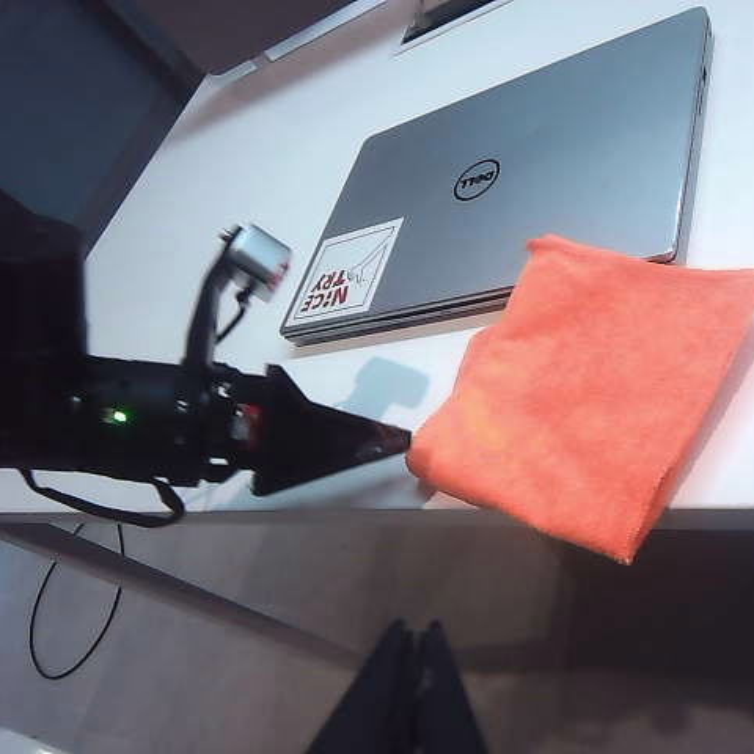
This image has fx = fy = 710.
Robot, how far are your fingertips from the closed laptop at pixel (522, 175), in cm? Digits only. 44.5
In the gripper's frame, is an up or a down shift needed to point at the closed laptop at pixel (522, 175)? down
